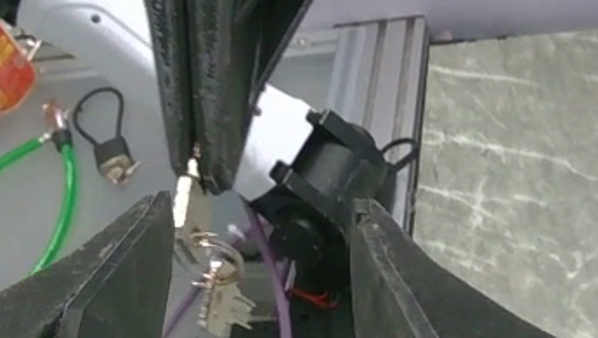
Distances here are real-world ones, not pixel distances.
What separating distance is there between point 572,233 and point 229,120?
1.497 feet

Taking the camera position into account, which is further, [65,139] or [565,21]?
[65,139]

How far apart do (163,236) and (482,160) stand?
1.748ft

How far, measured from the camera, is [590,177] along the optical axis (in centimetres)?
59.7

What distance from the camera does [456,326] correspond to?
85mm

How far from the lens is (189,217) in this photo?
0.568 feet

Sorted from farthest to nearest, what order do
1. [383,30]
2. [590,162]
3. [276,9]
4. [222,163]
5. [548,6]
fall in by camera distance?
[383,30]
[548,6]
[590,162]
[276,9]
[222,163]

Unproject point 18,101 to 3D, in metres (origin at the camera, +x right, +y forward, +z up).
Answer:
(-0.332, 0.878, 0.080)

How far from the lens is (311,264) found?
0.53m

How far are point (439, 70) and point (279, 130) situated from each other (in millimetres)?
283

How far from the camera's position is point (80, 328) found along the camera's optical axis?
0.278 ft

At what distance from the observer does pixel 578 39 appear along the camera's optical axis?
694mm

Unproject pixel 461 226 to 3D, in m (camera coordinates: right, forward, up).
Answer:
(0.129, 0.604, -0.045)

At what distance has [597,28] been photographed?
0.70 metres

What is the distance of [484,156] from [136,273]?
1.837 feet

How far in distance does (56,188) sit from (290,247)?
343 mm

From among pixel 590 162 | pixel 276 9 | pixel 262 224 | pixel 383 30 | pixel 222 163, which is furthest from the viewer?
pixel 383 30

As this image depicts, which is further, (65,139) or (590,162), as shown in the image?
(65,139)

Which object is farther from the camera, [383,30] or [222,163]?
[383,30]

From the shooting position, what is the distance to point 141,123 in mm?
791

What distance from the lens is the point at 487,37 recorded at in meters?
0.77

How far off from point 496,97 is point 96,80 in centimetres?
45.5

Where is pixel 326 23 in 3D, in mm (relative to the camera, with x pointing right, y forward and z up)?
(29, 806, 158)
